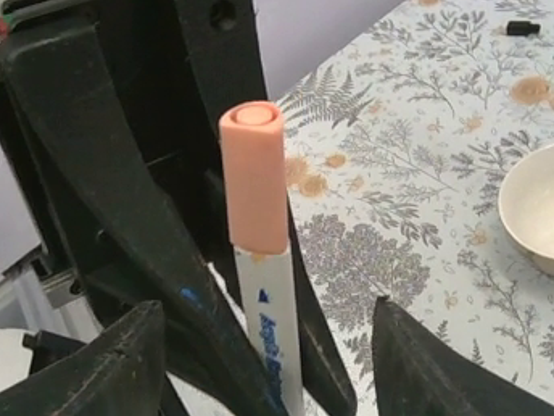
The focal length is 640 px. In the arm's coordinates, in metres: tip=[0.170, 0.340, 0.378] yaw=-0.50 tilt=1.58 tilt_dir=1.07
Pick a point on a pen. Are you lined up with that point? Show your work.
Pen: pixel (253, 124)
Where the gripper would land if lowered vertically: (268, 317)
Gap right in the picture ~ 0.019 m (as if seen from straight overhead; perspective puts the point's pixel left of the landing spot)
Gap up in the picture ~ 0.006 m
Picture right, in the arm's axes = (cos(yaw), sin(yaw)) = (cos(-0.50), sin(-0.50)) = (0.878, -0.479)
Picture up, in the arm's axes = (-sin(yaw), cos(yaw)) = (0.479, 0.878)
Move = gap right * picture right + gap up * picture up = 0.019 * (0.878, -0.479) + 0.006 * (0.479, 0.878) = (0.020, -0.004) m
New position = tip + move = (0.170, 0.340) + (0.020, -0.004) = (0.190, 0.336) m
Distance to move = sqrt(0.020**2 + (-0.004)**2) = 0.02040 m
Lined up (within 0.02 m)? 0.02040 >= 0.02, so no
